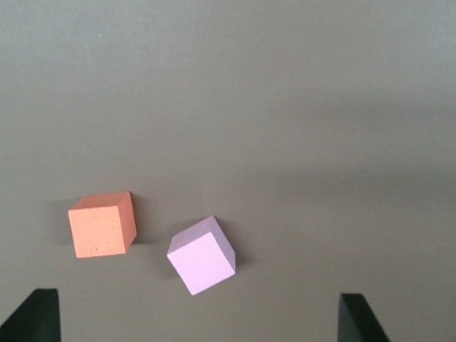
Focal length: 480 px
would the orange block at (101, 218) be more than 120 mm across Answer: No.
would the light purple block at (202, 256) be more than 42 mm across Answer: Yes.
Depth to the orange block at (101, 218), please. Measure in millimetres. Digits only. Answer: 553
